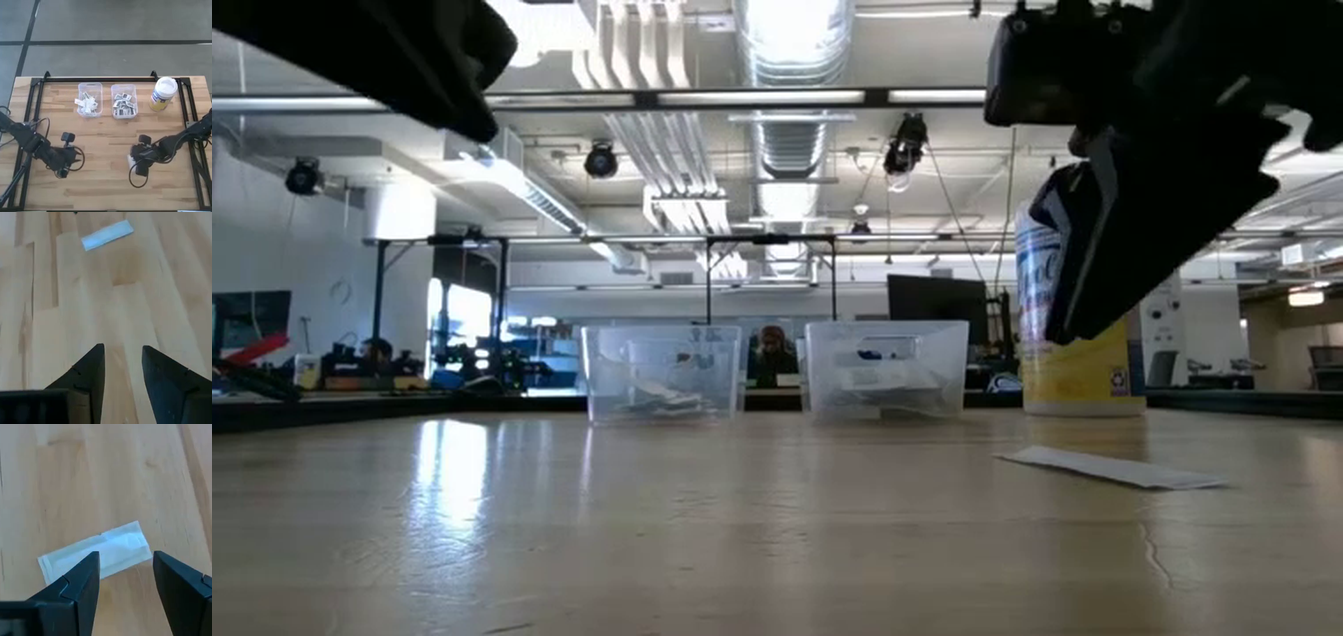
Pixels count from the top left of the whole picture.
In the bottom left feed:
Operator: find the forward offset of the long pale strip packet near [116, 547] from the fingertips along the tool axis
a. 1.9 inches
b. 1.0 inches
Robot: a.
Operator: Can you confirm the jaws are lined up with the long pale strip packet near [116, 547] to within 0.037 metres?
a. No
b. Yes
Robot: b.
